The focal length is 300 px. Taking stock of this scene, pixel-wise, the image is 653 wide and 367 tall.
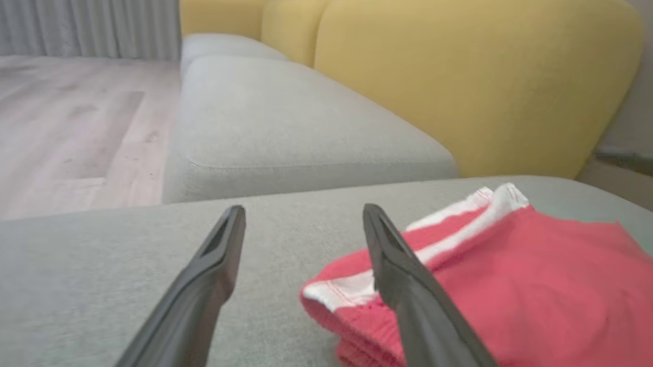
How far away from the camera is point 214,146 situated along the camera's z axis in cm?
47.0

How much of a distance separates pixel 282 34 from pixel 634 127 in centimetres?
173.3

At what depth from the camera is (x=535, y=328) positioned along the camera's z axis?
0.157 meters

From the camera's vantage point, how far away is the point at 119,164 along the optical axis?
1.048 meters

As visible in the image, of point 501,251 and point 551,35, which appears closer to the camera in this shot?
point 501,251

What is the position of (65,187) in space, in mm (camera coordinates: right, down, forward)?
(-838, 11, 875)

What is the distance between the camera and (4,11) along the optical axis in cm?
231.6

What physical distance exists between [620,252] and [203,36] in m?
2.416

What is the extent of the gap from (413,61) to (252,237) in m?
0.770

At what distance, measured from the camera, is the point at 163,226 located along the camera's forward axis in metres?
0.239

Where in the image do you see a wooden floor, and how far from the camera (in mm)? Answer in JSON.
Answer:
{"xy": [34, 116], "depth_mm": 1319}

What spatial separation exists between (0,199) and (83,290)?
1.012 metres

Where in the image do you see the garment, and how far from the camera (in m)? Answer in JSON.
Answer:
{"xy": [553, 299], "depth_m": 0.178}

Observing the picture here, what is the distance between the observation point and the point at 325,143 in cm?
52.9

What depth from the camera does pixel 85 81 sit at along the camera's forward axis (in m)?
1.942

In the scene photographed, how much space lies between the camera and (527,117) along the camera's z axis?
60.1cm

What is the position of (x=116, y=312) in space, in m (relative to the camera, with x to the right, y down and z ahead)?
(-0.121, 0.074, 0.158)

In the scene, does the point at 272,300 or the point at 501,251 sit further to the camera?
the point at 501,251

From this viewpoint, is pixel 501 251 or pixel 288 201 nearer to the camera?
pixel 501 251
